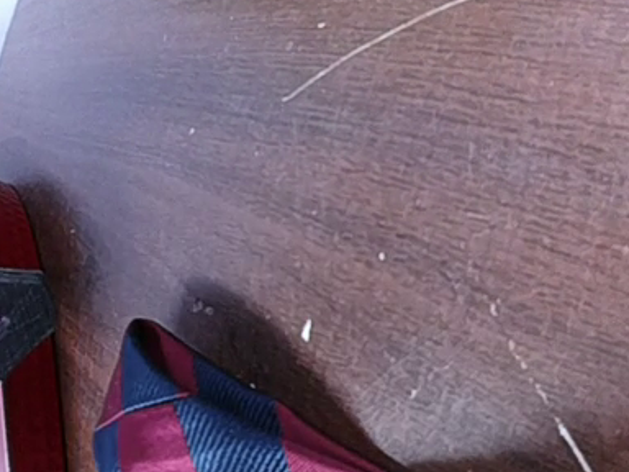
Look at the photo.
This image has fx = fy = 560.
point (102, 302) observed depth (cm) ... 18.1
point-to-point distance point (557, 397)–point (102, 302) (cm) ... 15.1
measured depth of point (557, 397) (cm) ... 7.9
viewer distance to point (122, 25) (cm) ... 20.4
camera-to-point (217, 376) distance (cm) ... 12.4
